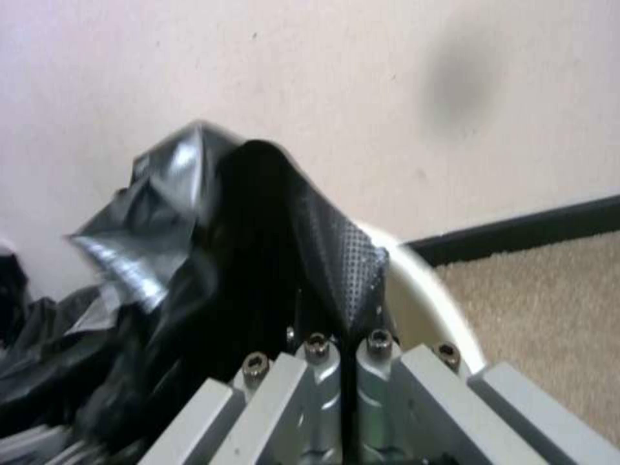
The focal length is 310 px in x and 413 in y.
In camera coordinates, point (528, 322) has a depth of 0.448 m.
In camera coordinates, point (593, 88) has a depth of 0.411 m.
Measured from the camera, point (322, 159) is 0.470 m away.
